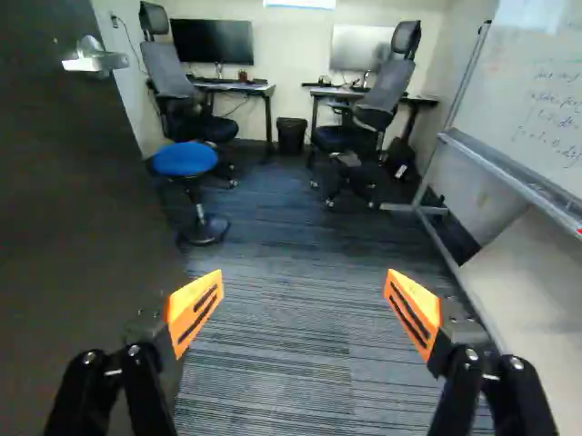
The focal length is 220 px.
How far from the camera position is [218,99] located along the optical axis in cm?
272.6

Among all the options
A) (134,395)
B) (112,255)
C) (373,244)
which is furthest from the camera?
(373,244)

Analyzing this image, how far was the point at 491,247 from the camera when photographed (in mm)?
1172

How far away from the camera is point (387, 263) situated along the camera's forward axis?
140.0 cm

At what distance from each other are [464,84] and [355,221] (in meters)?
1.074

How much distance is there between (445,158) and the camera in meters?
1.918

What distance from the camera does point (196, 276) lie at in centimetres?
124.1

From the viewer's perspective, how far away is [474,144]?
116.6 centimetres

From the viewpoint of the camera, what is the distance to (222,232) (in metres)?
1.461

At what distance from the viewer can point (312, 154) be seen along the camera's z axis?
8.980ft

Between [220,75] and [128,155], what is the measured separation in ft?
8.292

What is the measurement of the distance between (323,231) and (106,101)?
133.8 cm

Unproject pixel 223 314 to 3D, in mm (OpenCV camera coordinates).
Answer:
(-373, 438, 1073)

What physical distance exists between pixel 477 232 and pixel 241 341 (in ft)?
5.311

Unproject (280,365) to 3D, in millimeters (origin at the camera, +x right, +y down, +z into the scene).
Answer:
(-76, 586, 907)

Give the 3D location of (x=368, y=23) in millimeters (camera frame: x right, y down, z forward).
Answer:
(706, -2047, 2144)

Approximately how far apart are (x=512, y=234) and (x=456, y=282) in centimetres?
39.4

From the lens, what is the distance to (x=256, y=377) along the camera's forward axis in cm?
86.9

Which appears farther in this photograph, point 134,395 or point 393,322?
point 393,322

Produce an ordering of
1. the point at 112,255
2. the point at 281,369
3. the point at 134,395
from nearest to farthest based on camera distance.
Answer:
1. the point at 134,395
2. the point at 112,255
3. the point at 281,369

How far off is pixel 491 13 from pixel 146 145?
3230 millimetres

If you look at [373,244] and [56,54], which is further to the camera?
[373,244]

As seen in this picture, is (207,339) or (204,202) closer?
(207,339)
